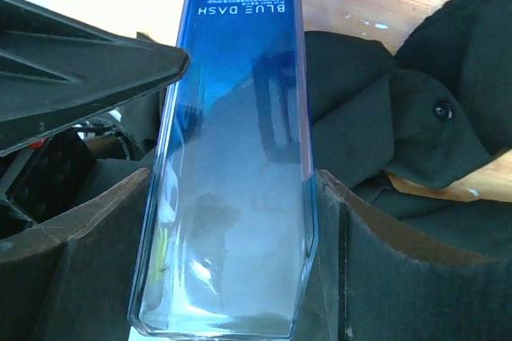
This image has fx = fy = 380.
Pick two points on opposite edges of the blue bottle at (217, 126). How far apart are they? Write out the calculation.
Actual size ≈ 5.6 cm
Opposite edges: (163, 117), (309, 142)
Size in pixels = √((309 - 163)² + (142 - 117)²) = 148 px
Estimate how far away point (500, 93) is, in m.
0.21
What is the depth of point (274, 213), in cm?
12.7
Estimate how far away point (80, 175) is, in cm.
21.2
